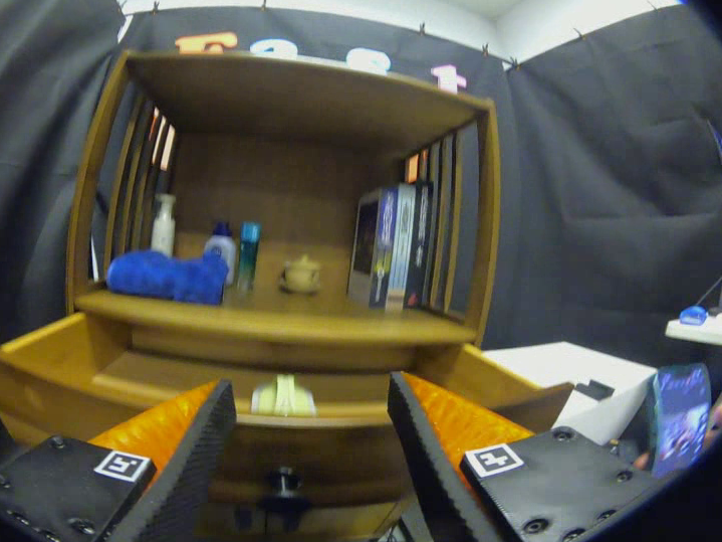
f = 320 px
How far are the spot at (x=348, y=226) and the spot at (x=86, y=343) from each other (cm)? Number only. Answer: 59.4
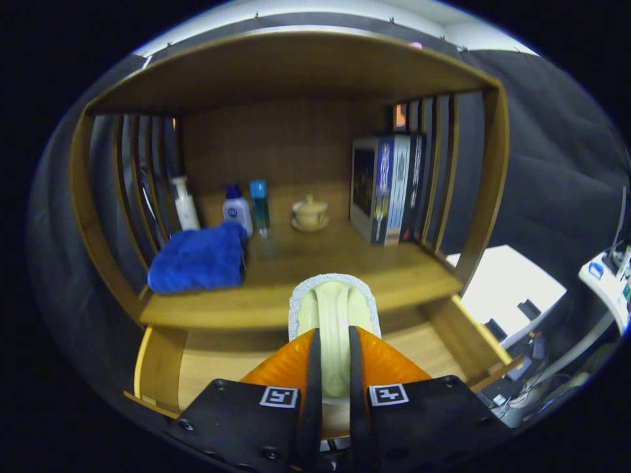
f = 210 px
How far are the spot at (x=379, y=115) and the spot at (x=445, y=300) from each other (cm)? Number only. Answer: 53.1
